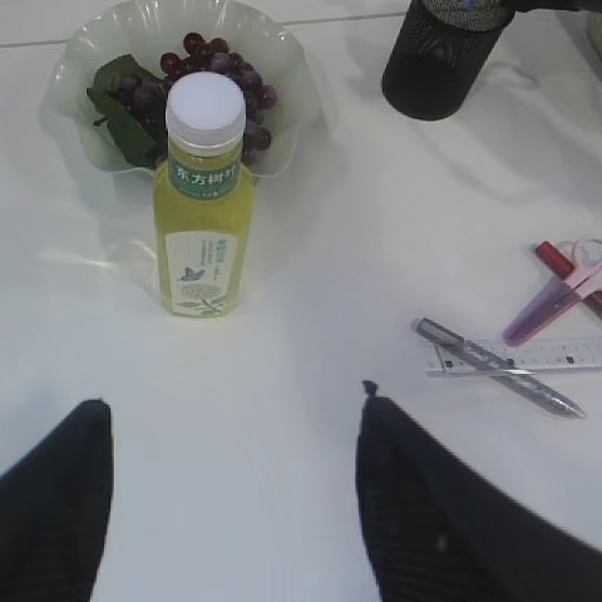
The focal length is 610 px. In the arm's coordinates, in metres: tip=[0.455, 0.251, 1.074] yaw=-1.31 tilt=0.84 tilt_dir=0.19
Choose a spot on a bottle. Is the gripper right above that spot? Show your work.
Bottle: at (201, 202)
Spot straight below the gripper: (190, 550)
Error right in the picture ~ -0.004 m
Error up in the picture ~ 0.171 m
Picture right, in the arm's axes = (cos(yaw), sin(yaw)) = (cos(-1.31), sin(-1.31)) = (0.258, -0.966)
Picture up, in the arm's axes = (-sin(yaw), cos(yaw)) = (0.966, 0.258)
Move = error right * picture right + error up * picture up = -0.004 * (0.258, -0.966) + 0.171 * (0.966, 0.258) = (0.164, 0.048) m
Target = tip + move = (0.455, 0.251) + (0.164, 0.048) = (0.619, 0.299) m
Distance to move = sqrt(0.164**2 + 0.048**2) = 0.171 m
Lined up (within 0.02 m)? 0.171 >= 0.02, so no
